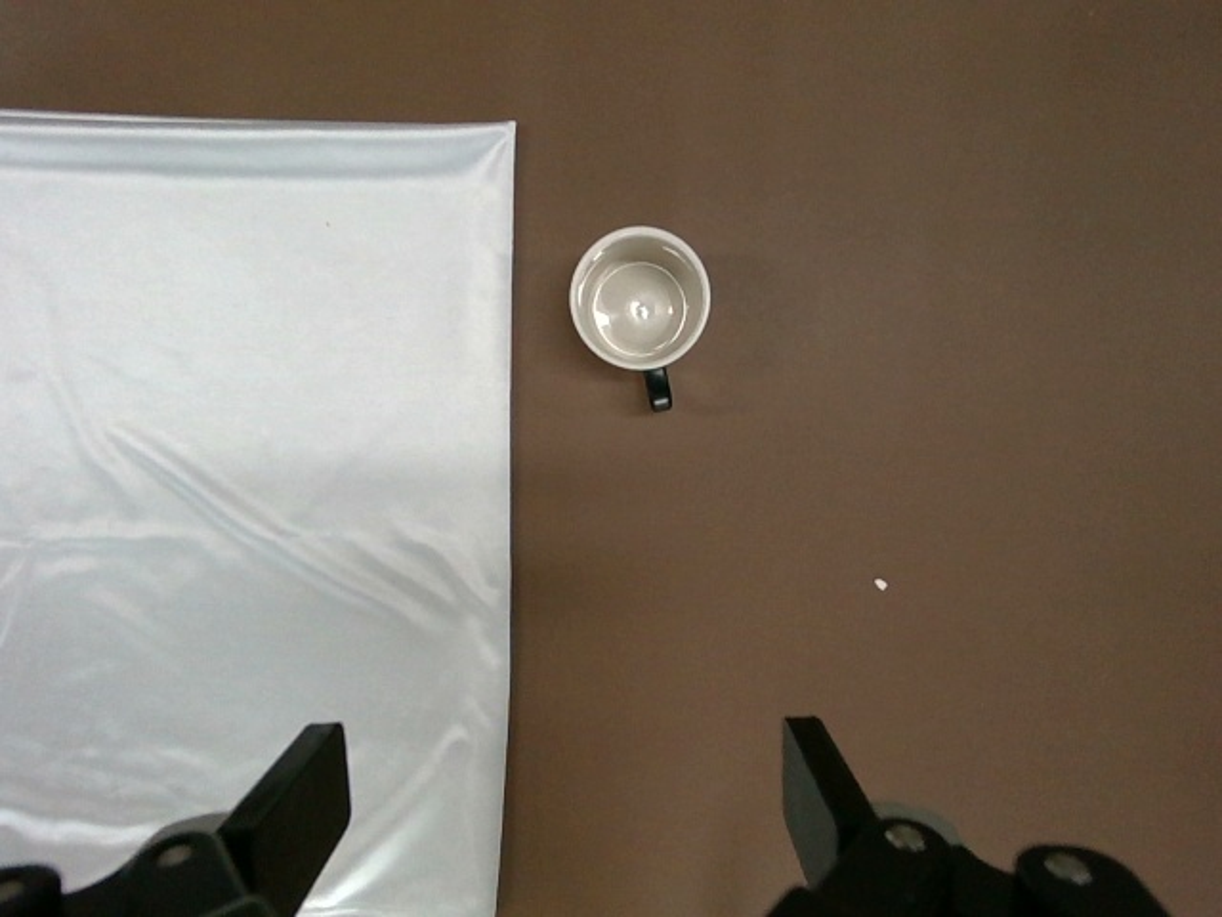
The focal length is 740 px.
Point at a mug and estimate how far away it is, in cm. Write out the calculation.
Location: (638, 295)
Endpoints: (589, 248), (691, 347)
Apparent size = √((691 - 589)² + (347 - 248)²) = 142 px
Physical size ≈ 10.6 cm
Depth = focal length · physical size / apparent size = 740 · 10.6 / 142 = 55.2 cm
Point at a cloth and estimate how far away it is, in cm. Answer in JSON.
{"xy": [256, 314], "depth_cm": 59.8}
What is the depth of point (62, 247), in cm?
59.9
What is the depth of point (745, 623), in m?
0.608
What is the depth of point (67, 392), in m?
0.613
